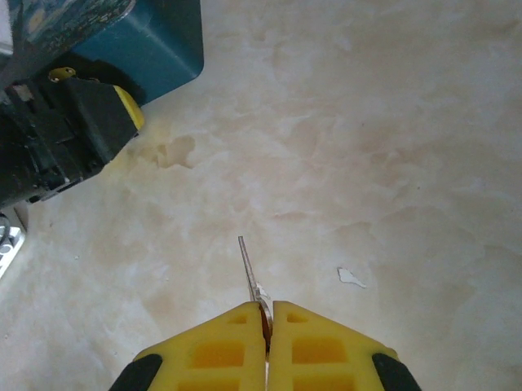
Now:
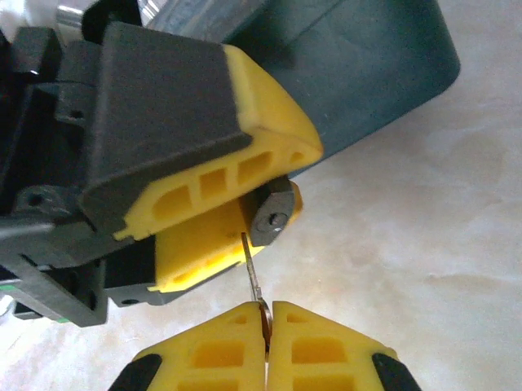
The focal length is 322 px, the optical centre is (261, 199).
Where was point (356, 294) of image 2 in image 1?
[237, 230]
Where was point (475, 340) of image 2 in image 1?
[294, 247]
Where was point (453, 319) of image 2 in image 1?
[285, 238]
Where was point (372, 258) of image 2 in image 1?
[246, 207]
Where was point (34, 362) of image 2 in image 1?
[12, 311]
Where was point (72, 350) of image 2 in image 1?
[44, 297]
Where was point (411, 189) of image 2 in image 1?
[268, 159]
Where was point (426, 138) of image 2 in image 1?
[278, 122]
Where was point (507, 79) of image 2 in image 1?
[325, 80]
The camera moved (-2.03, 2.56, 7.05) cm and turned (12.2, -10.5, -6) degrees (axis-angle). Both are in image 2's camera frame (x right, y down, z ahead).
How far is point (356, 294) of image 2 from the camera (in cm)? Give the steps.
Same point in image 1: (237, 230)
Lens distortion: small
With the camera's turn undone = (237, 230) rotated by (-12.2, 10.5, 6) degrees = (290, 302)
Parallax in x = 290 − 356 = -66 px
Pixels from centre = 290 − 261 = 29 px
Depth = (focal length × move right − pixels from centre × move ahead) ÷ parallax = (322 × (-2.03) − 29 × 7.05) ÷ (-66) = (-653.66 − 204.45) ÷ (-66) = -858.11 ÷ (-66) = 13.0 cm
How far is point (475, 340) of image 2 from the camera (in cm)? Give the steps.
Same point in image 1: (294, 247)
Lens distortion: small
With the camera's turn undone = (294, 247) rotated by (-12.2, 10.5, 6) degrees = (350, 331)
Parallax in x = 350 − 475 = -125 px
Pixels from centre = 350 − 261 = 89 px
Depth = (focal length × move right − pixels from centre × move ahead) ÷ parallax = (322 × (-2.03) − 89 × 7.05) ÷ (-125) = (-653.66 − 627.45) ÷ (-125) = -1281.11 ÷ (-125) = 10.2 cm
